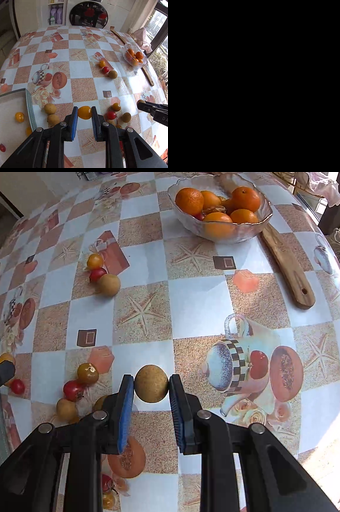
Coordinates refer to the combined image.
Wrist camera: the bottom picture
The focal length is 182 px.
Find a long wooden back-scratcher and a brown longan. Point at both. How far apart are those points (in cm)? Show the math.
Long wooden back-scratcher: at (288, 266), depth ~ 15.0 cm
Brown longan: at (151, 383), depth ~ 11.2 cm
Difference in the image plane ~ 18.9 cm
Depth difference = 15.0 - 11.2 = 3.8 cm
Total distance = sqrt(difference in the image plane**2 + depth difference**2) = sqrt(18.9**2 + 3.8**2) = 19.3 cm
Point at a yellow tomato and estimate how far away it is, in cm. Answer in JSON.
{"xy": [95, 261], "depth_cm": 20.4}
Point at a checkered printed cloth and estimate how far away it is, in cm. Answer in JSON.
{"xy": [199, 304], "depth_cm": 17.4}
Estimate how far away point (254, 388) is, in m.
0.14
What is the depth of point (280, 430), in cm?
12.0
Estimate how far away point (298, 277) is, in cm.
14.4
